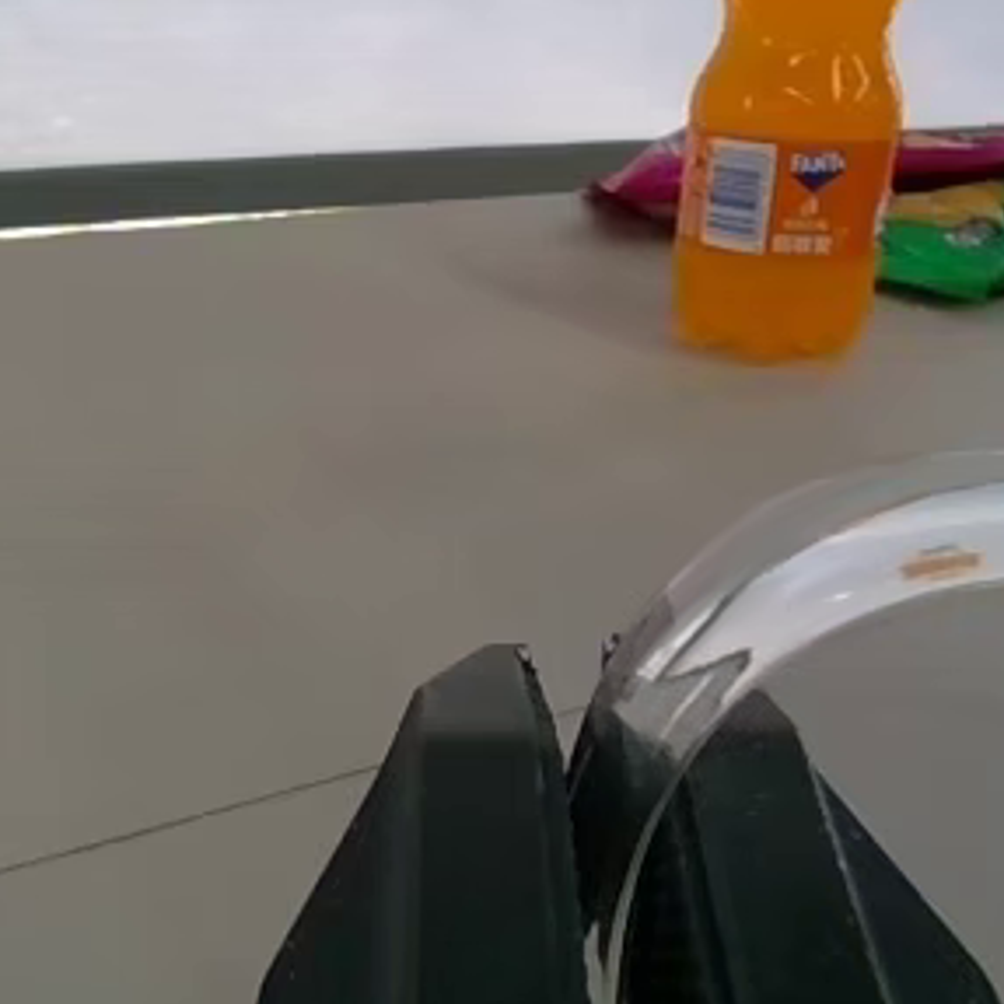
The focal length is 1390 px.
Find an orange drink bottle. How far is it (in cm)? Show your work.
Pixel: (792, 75)
Edge pixels: (716, 50), (896, 80)
Size in the image = sqrt((896 - 716)^2 + (80 - 50)^2) = 182 px
Actual size: about 5.3 cm
Distance = focal length * actual size / size in the image = 1390 * 5.3 / 182 = 40.5 cm
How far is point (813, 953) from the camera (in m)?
0.065
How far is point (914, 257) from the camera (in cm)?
50.4
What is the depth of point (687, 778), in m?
0.075
